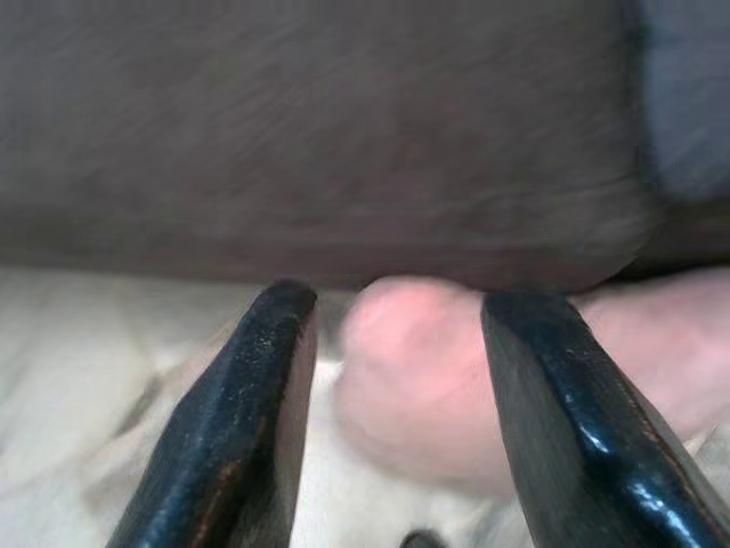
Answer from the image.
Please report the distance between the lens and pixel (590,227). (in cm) 31.0
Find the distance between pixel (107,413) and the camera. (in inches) 26.9
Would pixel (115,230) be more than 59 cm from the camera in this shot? no
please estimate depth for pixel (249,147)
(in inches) 12.0
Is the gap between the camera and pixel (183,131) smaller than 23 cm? no
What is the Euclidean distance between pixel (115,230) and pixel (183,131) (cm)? 10.9
